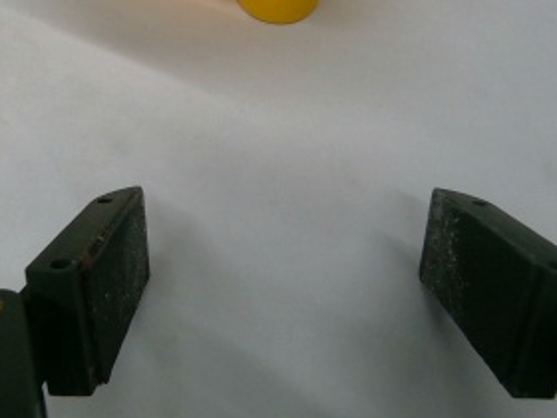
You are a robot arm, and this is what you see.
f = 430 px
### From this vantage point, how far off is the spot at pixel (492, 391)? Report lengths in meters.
0.091 meters.

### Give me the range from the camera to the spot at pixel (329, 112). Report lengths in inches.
5.1 inches.

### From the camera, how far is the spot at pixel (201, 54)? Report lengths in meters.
0.138 meters.

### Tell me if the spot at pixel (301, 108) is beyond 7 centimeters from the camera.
Yes.

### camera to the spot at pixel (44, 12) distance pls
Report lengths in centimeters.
14.2 centimeters.

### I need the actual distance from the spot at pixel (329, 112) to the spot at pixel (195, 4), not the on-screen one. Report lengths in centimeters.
6.3 centimeters.

